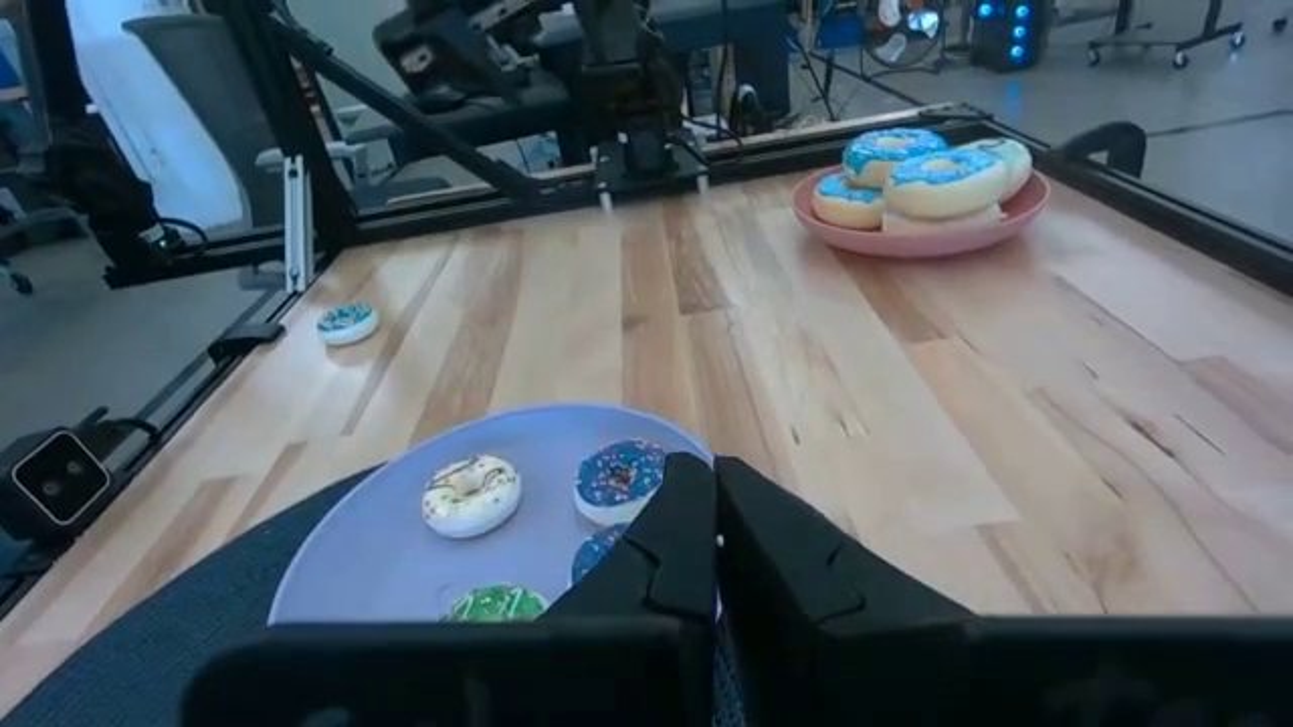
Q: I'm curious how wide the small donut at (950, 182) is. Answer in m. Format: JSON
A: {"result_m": 0.083}
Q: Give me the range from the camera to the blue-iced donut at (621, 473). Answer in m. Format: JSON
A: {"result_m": 0.307}
